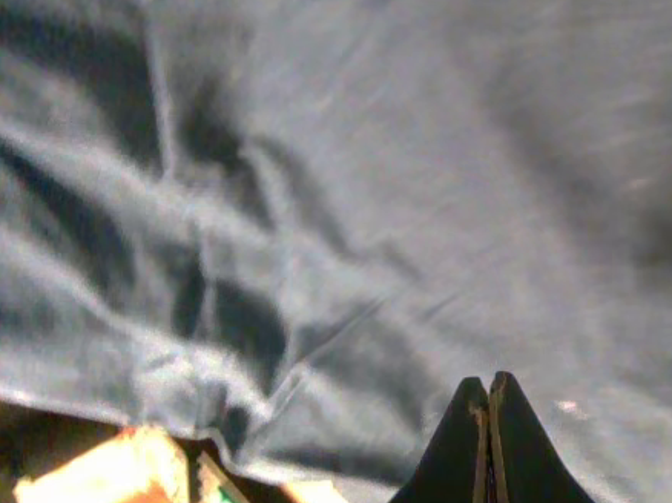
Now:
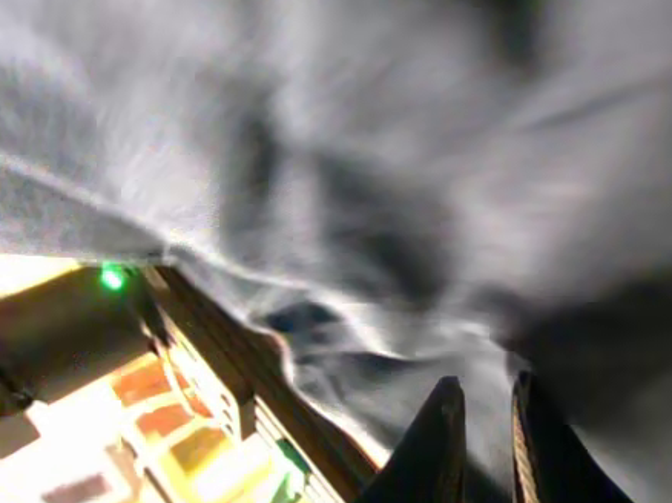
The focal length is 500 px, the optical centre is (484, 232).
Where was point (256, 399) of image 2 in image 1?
[205, 454]
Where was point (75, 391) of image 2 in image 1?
[57, 468]
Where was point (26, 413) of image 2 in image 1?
[16, 486]
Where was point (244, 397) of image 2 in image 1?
[196, 452]
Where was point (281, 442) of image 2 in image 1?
[224, 487]
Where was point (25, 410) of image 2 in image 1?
[15, 483]
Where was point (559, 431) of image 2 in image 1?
on the gripper
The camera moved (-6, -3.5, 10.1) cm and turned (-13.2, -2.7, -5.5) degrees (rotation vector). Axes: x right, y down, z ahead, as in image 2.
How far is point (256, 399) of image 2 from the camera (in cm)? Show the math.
Same point in image 1: (205, 454)
Lens distortion: small
Corrected for the turn = (205, 454) rotated by (13.2, 2.7, 5.5) degrees = (239, 300)
Disparity in y = 300 - 399 = -99 px
Pixels from centre = 300 - 232 = 68 px
Depth = (focal length * move down - pixels from centre * move ahead) / disparity = (500 * (-3.5) - 68 * 10.1) / (-99) = (-1750 - 686.8) / (-99) = -2436.8 / (-99) = 24.6 cm
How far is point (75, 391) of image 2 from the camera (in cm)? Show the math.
Same point in image 1: (57, 468)
Lens distortion: small
Corrected for the turn = (57, 468) rotated by (13.2, 2.7, 5.5) degrees = (109, 298)
Disparity in y = 298 - 391 = -93 px
Pixels from centre = 298 - 232 = 66 px
Depth = (focal length * move down - pixels from centre * move ahead) / disparity = (500 * (-3.5) - 66 * 10.1) / (-93) = (-1750 - 666.6) / (-93) = -2416.6 / (-93) = 26.0 cm
